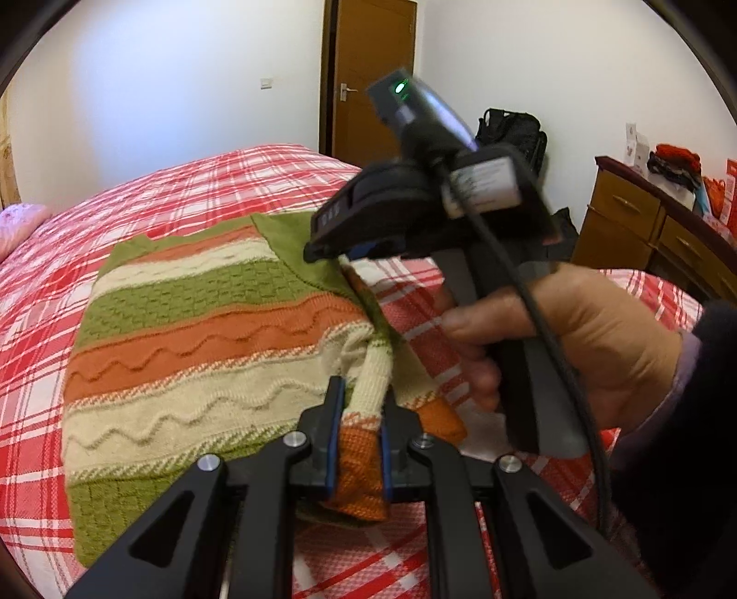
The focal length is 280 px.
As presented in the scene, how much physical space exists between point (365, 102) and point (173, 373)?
8.057 feet

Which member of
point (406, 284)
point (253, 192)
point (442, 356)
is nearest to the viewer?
point (442, 356)

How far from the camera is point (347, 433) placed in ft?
0.283

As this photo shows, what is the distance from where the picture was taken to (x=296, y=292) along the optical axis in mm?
160

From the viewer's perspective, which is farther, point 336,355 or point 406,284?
point 406,284

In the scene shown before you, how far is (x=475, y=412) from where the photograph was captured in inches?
5.78

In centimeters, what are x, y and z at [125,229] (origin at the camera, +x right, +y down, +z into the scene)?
(-41.6, -15.0, 35.2)

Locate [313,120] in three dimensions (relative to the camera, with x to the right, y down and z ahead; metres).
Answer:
(-0.375, -1.550, 1.861)

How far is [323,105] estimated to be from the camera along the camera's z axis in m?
1.779

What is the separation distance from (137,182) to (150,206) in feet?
1.963

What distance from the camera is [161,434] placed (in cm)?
8.9

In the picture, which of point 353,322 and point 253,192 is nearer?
point 353,322

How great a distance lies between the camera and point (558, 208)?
4.415 ft

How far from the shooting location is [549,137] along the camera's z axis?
46.59 inches

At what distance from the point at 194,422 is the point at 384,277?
7.48 inches

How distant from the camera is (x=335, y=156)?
2032 mm

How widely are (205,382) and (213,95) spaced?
2247 mm
